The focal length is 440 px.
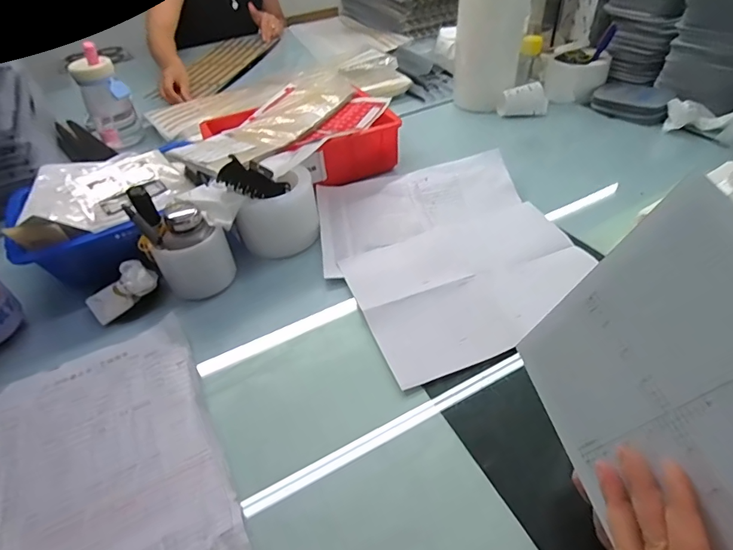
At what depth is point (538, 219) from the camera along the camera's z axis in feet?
1.967

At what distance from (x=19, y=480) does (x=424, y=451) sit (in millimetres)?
378

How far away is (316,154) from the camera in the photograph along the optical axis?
2.234ft

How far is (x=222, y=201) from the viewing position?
0.558m

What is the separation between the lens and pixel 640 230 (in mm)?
250

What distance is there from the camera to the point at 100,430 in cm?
43.1

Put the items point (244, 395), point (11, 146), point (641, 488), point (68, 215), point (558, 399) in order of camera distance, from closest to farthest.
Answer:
point (641, 488) → point (558, 399) → point (244, 395) → point (68, 215) → point (11, 146)

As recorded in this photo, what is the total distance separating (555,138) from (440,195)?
0.385 meters

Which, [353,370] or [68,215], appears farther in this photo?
[68,215]

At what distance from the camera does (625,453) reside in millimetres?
252

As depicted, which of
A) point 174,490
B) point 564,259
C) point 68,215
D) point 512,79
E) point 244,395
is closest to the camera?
point 174,490

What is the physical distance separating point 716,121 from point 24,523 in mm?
1076

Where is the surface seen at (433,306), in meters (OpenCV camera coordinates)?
(0.076, 0.036, 0.495)

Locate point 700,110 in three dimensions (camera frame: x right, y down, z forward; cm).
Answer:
(58.8, -29.0, 76.9)

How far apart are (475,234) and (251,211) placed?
0.980 feet

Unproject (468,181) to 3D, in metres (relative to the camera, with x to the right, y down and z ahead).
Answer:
(0.159, -0.146, 0.679)

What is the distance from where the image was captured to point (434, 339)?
0.464m

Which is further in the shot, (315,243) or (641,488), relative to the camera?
(315,243)

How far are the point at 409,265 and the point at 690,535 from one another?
1.287ft

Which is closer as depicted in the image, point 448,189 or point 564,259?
point 564,259

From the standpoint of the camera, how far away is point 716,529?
0.704 feet

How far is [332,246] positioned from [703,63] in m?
0.753

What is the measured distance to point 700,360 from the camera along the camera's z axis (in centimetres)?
22.2
